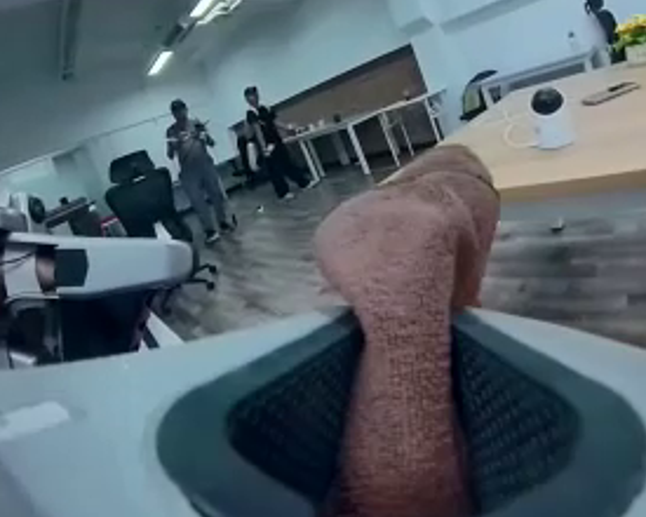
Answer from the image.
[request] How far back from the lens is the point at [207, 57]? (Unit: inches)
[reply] ~255.8 inches.
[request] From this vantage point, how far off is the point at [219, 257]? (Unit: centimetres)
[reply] ~364.7 centimetres.
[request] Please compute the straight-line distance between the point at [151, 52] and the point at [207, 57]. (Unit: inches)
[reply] ~53.8 inches.
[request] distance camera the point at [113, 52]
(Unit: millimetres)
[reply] ~5194 millimetres.
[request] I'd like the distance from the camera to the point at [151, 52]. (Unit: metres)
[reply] ~5.440 metres.
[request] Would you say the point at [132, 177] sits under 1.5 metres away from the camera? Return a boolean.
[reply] False
